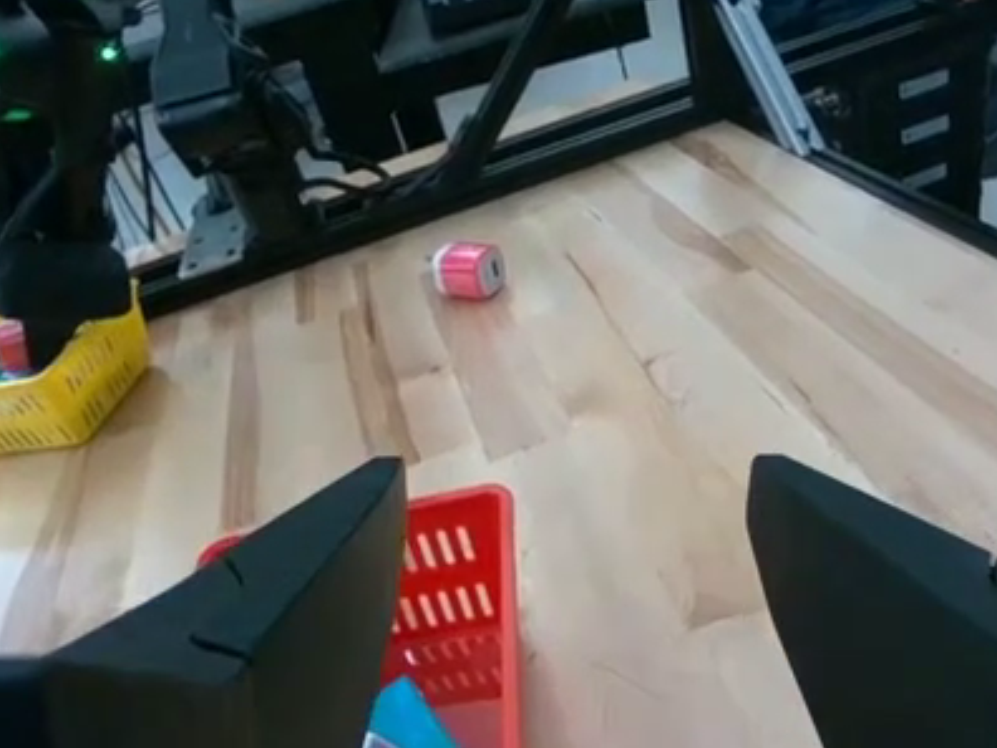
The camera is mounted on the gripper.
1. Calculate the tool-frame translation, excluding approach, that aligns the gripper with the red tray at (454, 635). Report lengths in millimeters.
left: 30 millimeters and down: 144 millimeters
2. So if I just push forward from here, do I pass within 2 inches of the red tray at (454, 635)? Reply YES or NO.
NO
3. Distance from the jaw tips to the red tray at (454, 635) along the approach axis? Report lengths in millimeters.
143 millimeters
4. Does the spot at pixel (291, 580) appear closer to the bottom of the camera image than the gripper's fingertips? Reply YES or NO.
YES
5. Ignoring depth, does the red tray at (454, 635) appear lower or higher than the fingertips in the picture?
lower
